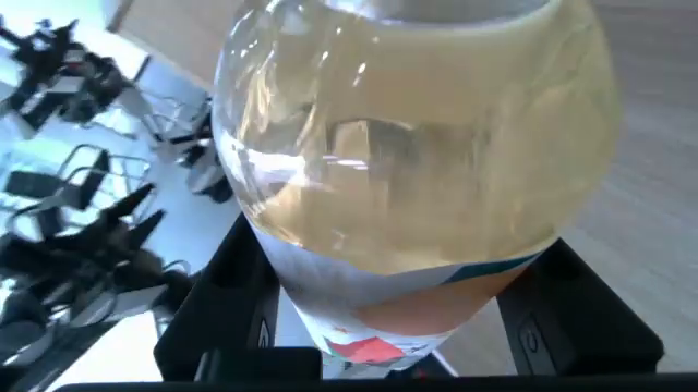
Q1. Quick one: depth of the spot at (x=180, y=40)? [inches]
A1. Approx. 32.9 in.

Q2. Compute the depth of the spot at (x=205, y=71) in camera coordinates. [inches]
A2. Approx. 34.0 in.

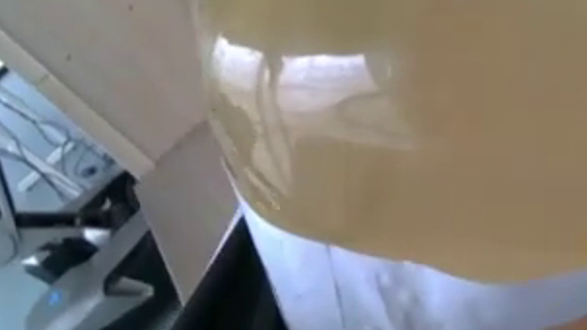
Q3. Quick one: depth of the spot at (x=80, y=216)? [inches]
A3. Approx. 72.9 in.

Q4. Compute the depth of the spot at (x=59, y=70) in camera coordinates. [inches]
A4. Approx. 22.3 in.

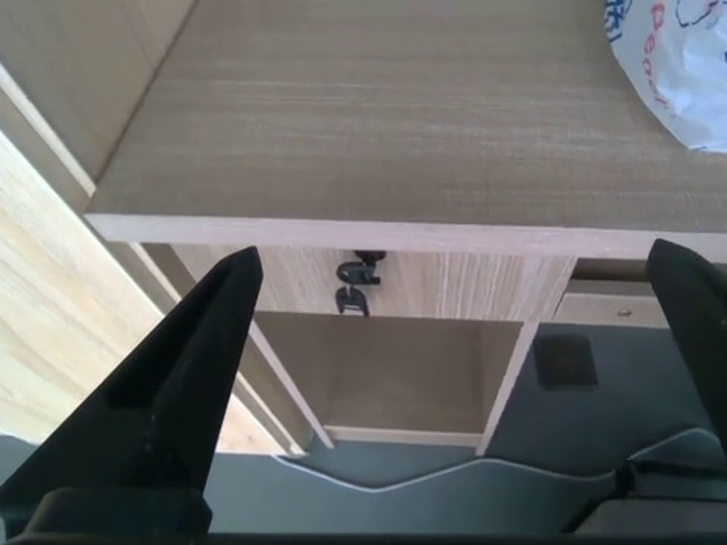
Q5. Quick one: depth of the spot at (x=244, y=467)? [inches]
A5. Approx. 32.3 in.

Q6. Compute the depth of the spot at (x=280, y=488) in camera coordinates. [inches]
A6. Approx. 31.3 in.

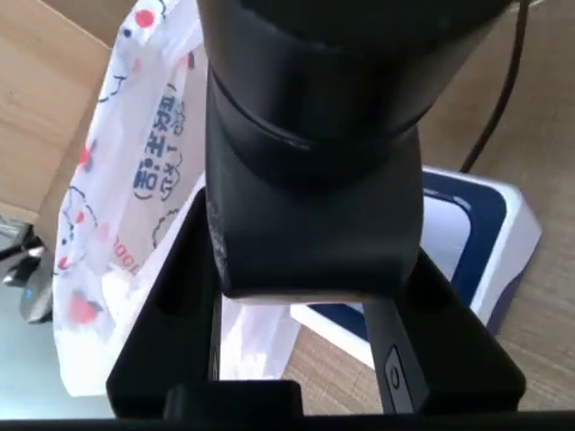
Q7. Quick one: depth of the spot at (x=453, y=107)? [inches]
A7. Approx. 10.5 in.

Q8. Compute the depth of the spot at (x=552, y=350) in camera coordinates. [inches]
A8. Approx. 8.0 in.

